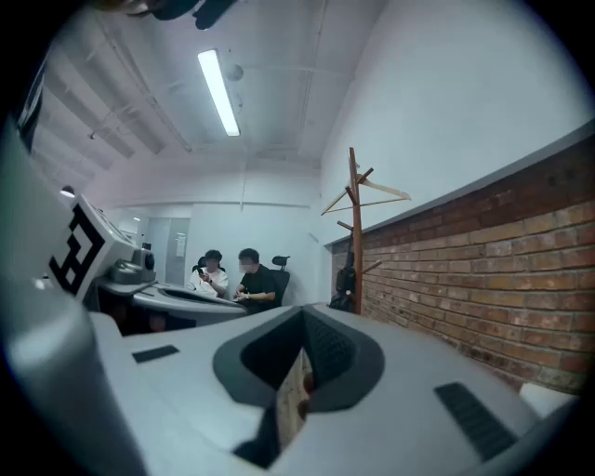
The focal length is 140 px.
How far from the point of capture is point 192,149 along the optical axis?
2.343 metres

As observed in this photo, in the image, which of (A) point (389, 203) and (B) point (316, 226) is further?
(B) point (316, 226)

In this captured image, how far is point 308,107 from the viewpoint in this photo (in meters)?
1.532

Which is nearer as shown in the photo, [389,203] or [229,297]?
[389,203]

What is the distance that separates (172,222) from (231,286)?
5.989 feet

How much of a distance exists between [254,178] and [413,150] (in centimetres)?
253.9

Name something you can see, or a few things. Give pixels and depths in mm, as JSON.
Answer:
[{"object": "black bag", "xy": [346, 284], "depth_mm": 505}, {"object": "stand", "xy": [355, 232], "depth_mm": 545}]

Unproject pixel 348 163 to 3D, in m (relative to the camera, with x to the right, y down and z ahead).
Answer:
(0.505, -0.796, 1.382)

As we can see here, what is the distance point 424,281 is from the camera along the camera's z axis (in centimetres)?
59.3

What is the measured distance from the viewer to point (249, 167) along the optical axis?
251.3 cm

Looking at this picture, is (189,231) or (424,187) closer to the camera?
(424,187)

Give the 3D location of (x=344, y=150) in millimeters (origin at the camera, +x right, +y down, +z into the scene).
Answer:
(507, -1023, 1472)

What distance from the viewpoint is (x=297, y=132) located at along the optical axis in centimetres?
210.0

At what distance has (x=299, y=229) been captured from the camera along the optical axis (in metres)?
2.435

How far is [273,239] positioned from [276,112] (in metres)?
2.052

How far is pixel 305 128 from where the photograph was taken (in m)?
1.917

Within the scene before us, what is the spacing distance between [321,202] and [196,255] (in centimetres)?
246.3

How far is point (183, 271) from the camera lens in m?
2.146
